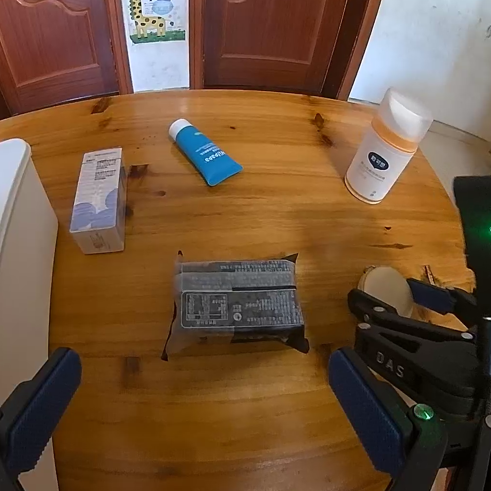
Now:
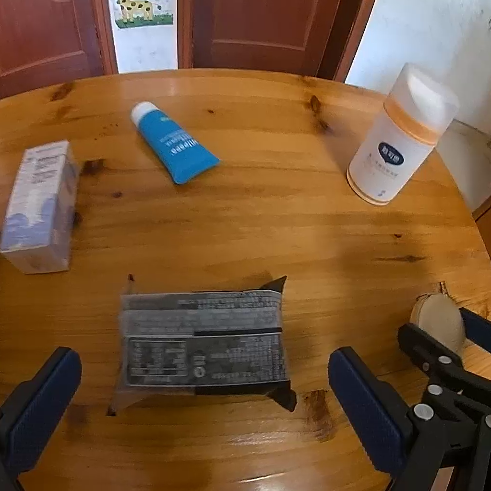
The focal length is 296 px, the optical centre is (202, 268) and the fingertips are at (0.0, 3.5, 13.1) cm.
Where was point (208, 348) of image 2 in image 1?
[243, 299]
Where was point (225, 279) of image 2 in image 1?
[250, 257]
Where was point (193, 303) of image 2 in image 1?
[231, 268]
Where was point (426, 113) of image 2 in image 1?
[404, 127]
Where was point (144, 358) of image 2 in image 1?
[196, 307]
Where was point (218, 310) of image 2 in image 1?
[249, 272]
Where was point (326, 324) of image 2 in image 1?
[330, 292]
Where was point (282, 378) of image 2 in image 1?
[298, 322]
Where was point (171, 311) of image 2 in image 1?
[215, 273]
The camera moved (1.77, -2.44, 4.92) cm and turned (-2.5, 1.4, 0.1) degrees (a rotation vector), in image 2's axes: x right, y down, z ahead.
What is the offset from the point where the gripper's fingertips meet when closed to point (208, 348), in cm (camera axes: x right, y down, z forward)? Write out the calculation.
In image 1: (243, 299)
Lens distortion: small
With the camera's turn undone = (243, 299) rotated by (2.5, -1.4, -0.1) degrees = (236, 286)
Shift in y = 286 - 348 = -62 px
Pixels from centre = 286 - 268 = 18 px
Depth = (focal length * move down - pixels from centre * move ahead) / shift = (296 * (-2.44) - 18 * 4.92) / (-62) = (-722.24 - 88.56) / (-62) = -810.8 / (-62) = 13.1 cm
Right of the camera = (x - centre x) * depth / focal length = (208 - 202) * 13.1 / 296 = 0.3 cm
Down from the camera = (y - centre y) * depth / focal length = (348 - 268) * 13.1 / 296 = 3.5 cm
From the fingertips = (right, down, depth) - fingertips = (0.3, 3.5, 13.1) - (0.0, 3.5, 13.1) = (0.3, 0.0, 0.0) cm
Would closing now pinch that exact spot? yes
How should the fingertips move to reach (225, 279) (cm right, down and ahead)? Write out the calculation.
In image 1: (250, 257)
Lens distortion: small
With the camera's turn undone = (250, 257) rotated by (2.5, -1.4, -0.1) degrees = (243, 244)
Shift in y = 244 - 279 = -35 px
Pixels from centre = 244 - 268 = -24 px
Depth = (focal length * move down - pixels from centre * move ahead) / shift = (296 * (-2.44) - (-24) * 4.92) / (-35) = (-722.24 - (-118.08)) / (-35) = -604.16 / (-35) = 17.3 cm
Right of the camera = (x - centre x) * depth / focal length = (225 - 202) * 17.3 / 296 = 1.3 cm
Down from the camera = (y - centre y) * depth / focal length = (279 - 268) * 17.3 / 296 = 0.6 cm
From the fingertips = (right, down, depth) - fingertips = (1.3, 0.6, 17.3) - (0.0, 3.5, 13.1) = (1.3, -2.9, 4.2) cm
Would closing now pinch that exact spot? no
